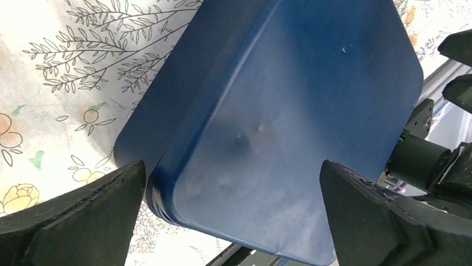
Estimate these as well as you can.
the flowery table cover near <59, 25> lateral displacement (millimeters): 86 to the left
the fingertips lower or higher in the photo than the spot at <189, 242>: higher
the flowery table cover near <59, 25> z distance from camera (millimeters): 151
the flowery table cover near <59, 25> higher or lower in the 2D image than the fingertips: higher
